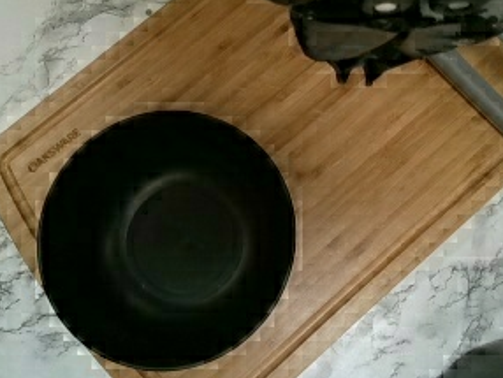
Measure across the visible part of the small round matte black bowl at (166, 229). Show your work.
Physical size ~ 16.7 cm
Edge pixels: (39, 240), (294, 240)
Apparent size = 294 - 39 = 255 px
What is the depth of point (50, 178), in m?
0.433
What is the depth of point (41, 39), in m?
0.481
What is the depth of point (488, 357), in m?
0.399
